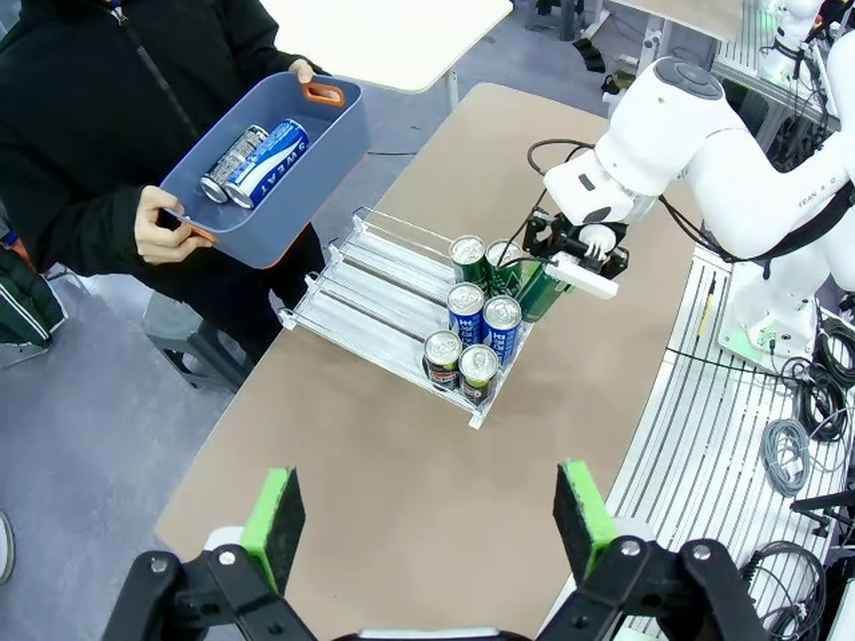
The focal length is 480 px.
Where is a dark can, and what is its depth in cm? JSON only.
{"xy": [444, 347], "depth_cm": 63.7}
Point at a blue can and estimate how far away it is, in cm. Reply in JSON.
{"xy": [269, 163], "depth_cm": 60.2}
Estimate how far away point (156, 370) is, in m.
1.795
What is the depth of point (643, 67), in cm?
158.1
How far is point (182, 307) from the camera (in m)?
1.412
